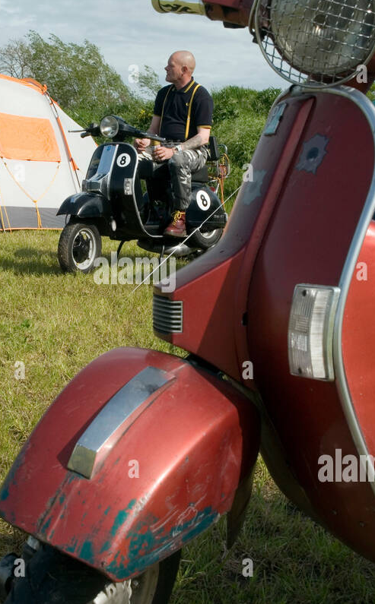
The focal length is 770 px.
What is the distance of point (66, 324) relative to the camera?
4.71 meters

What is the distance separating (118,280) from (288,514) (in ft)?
13.2

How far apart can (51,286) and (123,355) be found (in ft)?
15.0

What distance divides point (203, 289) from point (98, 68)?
109 ft

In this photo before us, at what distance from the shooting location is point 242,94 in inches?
608

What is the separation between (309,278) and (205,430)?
0.33 meters

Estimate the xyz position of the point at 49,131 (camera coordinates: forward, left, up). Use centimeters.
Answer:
(1101, 199, 244)

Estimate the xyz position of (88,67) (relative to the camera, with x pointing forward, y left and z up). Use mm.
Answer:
(32768, 4210, 9963)

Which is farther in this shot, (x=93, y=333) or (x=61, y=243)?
(x=61, y=243)

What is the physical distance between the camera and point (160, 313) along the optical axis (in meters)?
1.52

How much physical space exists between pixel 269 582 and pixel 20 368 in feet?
6.52

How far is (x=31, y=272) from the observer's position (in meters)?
6.64

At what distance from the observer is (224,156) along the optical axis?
7.38 metres

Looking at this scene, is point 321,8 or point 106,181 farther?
point 106,181

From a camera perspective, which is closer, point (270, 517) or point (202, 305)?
point (202, 305)

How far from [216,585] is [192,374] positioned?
3.15 ft

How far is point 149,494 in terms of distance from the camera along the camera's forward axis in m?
1.27

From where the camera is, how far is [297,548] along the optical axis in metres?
2.39

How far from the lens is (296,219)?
148 centimetres

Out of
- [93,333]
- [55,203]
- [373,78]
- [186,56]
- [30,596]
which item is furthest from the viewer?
[55,203]

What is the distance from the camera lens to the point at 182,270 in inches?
61.5

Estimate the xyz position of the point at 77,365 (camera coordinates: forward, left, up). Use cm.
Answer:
(386, 55, -32)

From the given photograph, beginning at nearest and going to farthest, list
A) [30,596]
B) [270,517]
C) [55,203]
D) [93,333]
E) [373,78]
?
[30,596] → [373,78] → [270,517] → [93,333] → [55,203]
